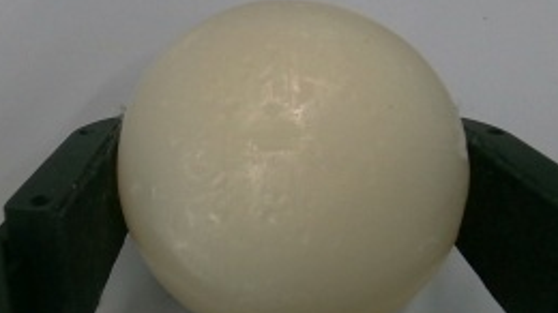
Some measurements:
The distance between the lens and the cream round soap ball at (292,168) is 0.070 meters.
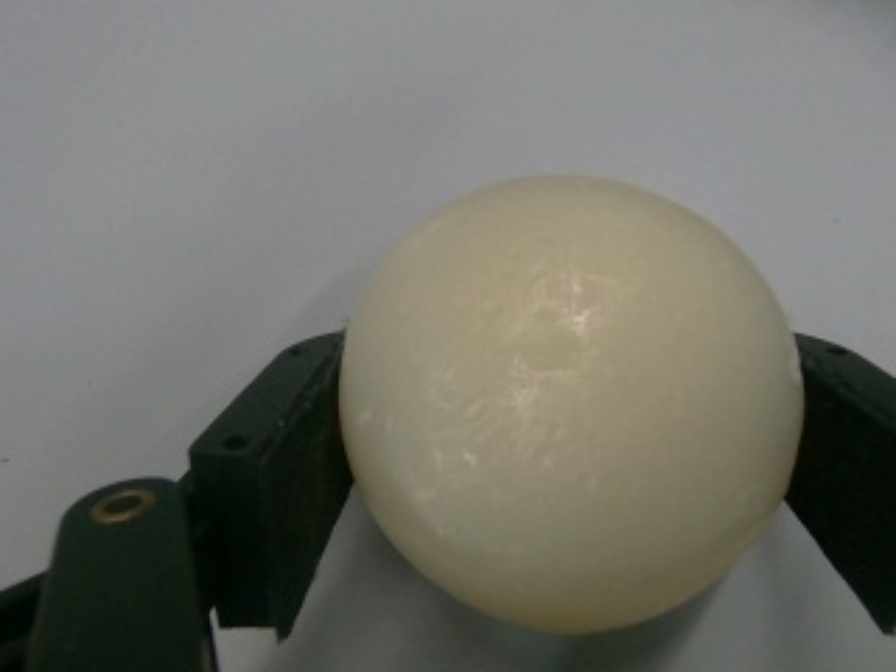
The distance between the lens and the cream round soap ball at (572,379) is 0.069 meters.
